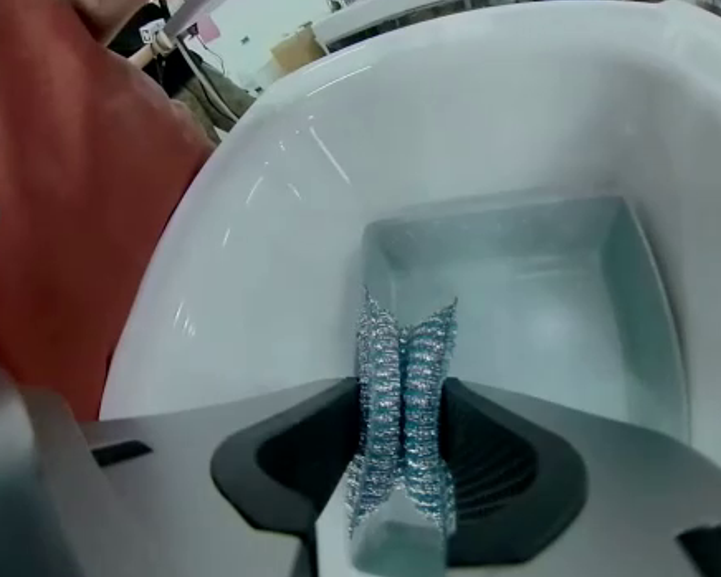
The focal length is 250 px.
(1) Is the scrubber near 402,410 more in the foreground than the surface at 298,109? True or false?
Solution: true
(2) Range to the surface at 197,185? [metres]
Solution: Estimated at 0.155 m.
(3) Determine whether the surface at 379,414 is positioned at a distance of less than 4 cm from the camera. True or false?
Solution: false
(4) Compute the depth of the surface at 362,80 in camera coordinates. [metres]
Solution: Somewhere near 0.138 m.
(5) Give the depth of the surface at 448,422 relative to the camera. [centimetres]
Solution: The camera is 8.4 cm from the surface at 448,422.
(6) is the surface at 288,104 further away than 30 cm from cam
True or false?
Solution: false
